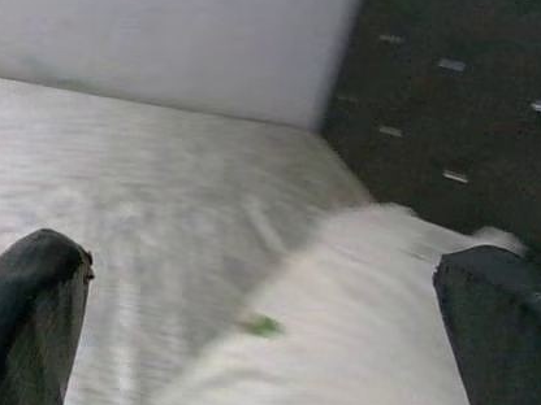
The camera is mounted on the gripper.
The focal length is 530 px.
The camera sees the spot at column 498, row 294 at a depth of 85 mm.
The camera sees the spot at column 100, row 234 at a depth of 851 mm.
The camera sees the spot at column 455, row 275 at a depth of 101 mm.
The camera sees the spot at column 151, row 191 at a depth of 1026 mm.
